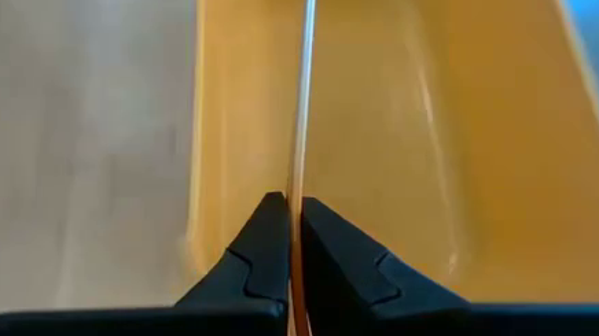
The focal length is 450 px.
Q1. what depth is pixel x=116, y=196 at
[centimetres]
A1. Pixel x=116, y=196 sits about 18.7 cm away.

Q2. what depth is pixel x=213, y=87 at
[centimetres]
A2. Pixel x=213, y=87 sits about 21.0 cm away.

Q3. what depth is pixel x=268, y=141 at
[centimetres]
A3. Pixel x=268, y=141 sits about 20.9 cm away.

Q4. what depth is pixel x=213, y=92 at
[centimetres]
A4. Pixel x=213, y=92 sits about 21.0 cm away.

